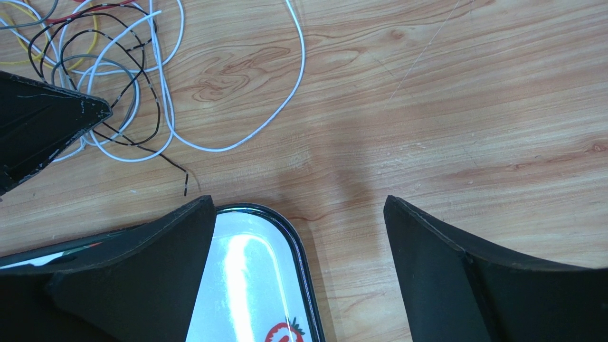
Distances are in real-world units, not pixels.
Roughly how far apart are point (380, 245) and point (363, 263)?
0.058 ft

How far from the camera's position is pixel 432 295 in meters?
0.095

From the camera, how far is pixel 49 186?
0.242m

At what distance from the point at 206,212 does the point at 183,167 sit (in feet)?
0.364

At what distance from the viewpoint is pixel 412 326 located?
112 mm

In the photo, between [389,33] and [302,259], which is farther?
[389,33]

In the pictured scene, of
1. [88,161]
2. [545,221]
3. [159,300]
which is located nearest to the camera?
[159,300]

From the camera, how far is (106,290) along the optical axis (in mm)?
67

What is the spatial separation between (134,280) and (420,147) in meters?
0.197

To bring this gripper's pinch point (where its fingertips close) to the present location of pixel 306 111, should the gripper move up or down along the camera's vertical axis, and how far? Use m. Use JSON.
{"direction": "up", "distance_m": 0.060}

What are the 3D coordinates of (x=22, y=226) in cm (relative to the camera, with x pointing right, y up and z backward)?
(-22.2, -4.5, -24.2)

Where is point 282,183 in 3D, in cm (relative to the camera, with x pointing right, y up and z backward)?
(-1.3, -1.0, -22.7)

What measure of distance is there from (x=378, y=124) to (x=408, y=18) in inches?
3.26

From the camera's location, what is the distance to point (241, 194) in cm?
22.9

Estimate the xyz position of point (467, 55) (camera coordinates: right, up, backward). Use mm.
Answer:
(122, 83, -221)

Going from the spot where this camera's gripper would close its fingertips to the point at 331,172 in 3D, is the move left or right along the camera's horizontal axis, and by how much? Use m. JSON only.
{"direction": "right", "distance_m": 0.024}

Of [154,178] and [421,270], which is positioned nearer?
[421,270]

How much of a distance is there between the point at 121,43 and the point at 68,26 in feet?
0.159

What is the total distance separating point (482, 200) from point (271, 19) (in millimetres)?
205

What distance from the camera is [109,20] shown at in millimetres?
246

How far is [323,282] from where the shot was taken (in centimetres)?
22.0

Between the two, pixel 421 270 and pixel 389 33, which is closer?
pixel 421 270

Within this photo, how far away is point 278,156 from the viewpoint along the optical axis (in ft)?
0.749

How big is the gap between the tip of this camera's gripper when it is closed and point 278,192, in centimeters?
7.9

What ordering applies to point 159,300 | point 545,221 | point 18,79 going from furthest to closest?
point 545,221
point 18,79
point 159,300

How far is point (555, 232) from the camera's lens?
0.686 ft

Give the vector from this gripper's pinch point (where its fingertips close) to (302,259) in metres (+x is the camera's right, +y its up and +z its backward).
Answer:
(0.002, -0.043, -0.057)
